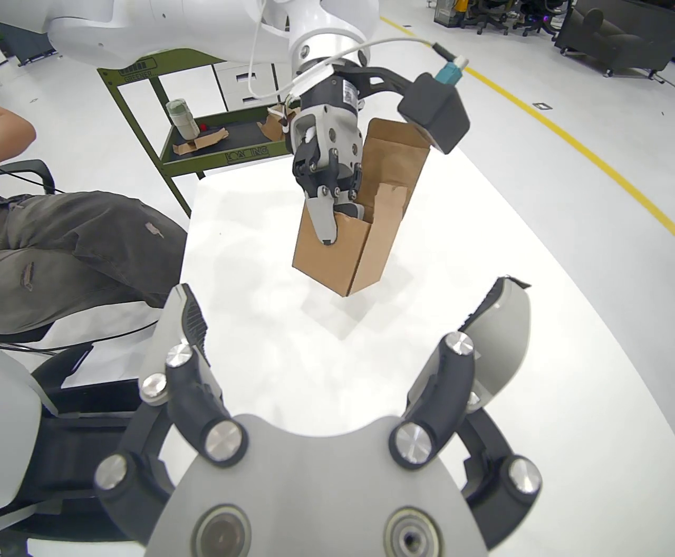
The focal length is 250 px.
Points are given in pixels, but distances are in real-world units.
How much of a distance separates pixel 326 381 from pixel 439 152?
1.652 ft

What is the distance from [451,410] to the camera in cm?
6.4

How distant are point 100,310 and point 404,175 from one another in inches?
51.65

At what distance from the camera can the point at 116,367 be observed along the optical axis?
617 mm

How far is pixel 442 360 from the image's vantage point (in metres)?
0.072

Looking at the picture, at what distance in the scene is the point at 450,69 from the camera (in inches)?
6.62

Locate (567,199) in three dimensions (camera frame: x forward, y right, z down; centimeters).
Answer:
(117.4, 117.2, -32.6)

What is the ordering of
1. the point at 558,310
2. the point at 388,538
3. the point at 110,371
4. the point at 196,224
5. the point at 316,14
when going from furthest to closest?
1. the point at 110,371
2. the point at 196,224
3. the point at 558,310
4. the point at 316,14
5. the point at 388,538

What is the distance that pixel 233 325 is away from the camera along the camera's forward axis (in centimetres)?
36.9

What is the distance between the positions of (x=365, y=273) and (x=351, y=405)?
161mm

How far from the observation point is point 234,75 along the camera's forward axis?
132.3 centimetres

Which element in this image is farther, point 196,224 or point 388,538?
point 196,224

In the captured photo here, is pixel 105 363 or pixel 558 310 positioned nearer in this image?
pixel 558 310

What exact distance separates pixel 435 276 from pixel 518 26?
328.5 centimetres

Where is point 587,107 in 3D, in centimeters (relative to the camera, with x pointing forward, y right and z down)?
(154.6, 176.5, -108.4)

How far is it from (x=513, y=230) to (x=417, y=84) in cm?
35.0

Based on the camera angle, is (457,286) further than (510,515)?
Yes

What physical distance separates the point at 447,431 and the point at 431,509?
0.019 m

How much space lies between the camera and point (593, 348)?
11.66 inches

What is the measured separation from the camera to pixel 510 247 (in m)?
0.395

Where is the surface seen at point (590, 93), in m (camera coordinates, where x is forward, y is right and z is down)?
(1.639, 1.912, -1.263)

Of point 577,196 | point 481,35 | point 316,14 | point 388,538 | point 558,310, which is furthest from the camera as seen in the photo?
point 481,35

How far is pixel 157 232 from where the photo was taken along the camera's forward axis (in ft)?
1.974
